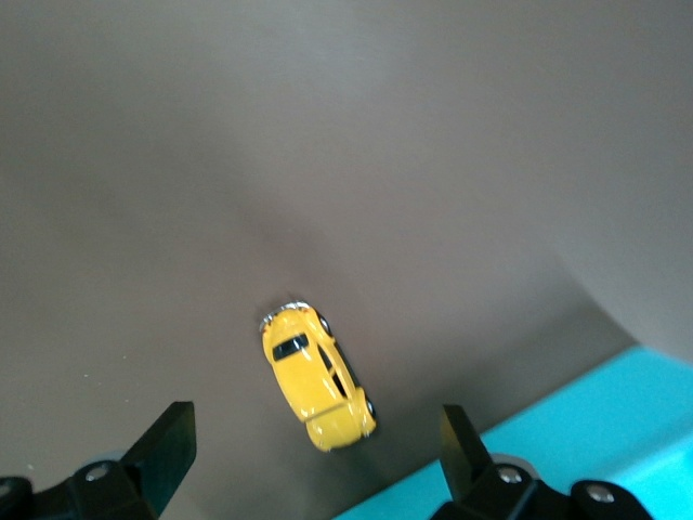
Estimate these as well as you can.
How far are the tips of the gripper jaws from the yellow car at (x=323, y=392) (cm)? A rough figure will do.
12 centimeters.
